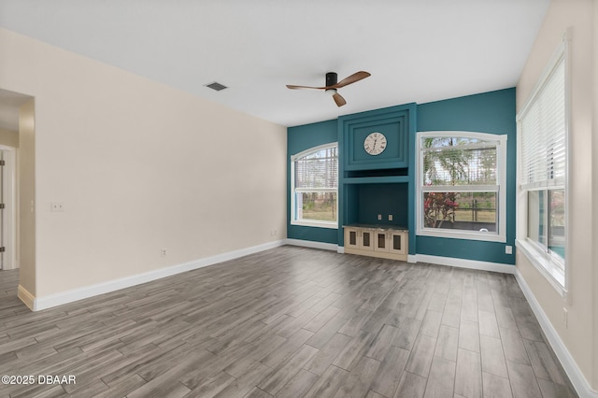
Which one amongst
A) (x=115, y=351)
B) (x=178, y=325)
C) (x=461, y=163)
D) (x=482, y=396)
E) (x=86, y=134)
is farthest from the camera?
(x=461, y=163)

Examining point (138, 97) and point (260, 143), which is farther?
point (260, 143)

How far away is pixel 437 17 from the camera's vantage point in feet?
8.40

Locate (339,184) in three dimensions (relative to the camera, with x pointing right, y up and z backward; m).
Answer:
(0.88, 0.31, -5.86)

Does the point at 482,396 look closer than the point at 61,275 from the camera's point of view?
Yes

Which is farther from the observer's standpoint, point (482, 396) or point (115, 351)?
point (115, 351)

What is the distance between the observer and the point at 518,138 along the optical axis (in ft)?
13.3

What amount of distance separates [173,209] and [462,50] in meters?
4.48

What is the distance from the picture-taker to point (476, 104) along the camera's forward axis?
14.8ft

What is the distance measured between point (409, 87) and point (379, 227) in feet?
8.52

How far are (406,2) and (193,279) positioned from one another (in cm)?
419

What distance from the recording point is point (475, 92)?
448 cm

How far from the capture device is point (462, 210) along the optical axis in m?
4.79

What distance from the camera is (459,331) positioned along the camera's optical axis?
254 cm

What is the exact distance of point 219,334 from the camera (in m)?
2.48

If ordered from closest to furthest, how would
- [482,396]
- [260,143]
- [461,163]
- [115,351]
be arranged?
[482,396]
[115,351]
[461,163]
[260,143]

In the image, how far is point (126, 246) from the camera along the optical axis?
12.2 feet

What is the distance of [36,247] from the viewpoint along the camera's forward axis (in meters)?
2.95

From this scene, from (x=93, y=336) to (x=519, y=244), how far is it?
510cm

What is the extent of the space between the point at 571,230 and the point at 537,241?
1.82 metres

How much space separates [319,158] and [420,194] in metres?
2.43

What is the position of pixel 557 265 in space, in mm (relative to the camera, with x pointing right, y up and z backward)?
(2404, -622, -2529)

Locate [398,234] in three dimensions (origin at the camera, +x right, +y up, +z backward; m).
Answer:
(1.87, -0.68, -5.11)
